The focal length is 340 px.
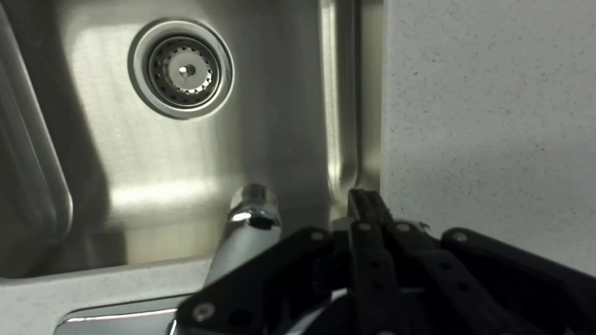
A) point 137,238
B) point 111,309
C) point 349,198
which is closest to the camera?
point 349,198

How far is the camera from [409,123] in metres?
0.30

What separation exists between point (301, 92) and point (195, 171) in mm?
174

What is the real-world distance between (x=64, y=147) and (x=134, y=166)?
0.08 m

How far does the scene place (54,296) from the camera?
0.32m

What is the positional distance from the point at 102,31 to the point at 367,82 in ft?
0.99

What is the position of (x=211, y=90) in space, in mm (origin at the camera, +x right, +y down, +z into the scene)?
(-111, -97, 429)

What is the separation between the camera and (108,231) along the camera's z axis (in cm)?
44.2

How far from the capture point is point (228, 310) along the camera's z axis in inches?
3.43

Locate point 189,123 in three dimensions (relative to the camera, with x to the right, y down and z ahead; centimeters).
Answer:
(-13.9, -5.7, 43.5)

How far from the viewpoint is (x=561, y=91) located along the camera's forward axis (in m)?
0.31

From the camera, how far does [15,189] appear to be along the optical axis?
38.8cm

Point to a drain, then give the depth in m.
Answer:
(186,70), 0.423 m

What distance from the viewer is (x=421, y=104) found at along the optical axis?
11.78 inches

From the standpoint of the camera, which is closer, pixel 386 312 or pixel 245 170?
pixel 386 312

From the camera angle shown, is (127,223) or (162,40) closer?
(162,40)

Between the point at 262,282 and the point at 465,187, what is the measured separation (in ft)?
0.97

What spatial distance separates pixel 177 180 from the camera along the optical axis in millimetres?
455

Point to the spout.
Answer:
(245,239)
